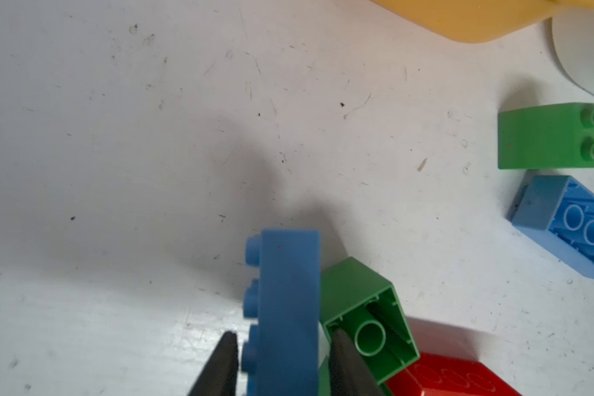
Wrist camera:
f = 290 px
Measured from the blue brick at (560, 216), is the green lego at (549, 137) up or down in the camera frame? up
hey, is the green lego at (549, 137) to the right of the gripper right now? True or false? true
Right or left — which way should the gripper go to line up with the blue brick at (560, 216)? right
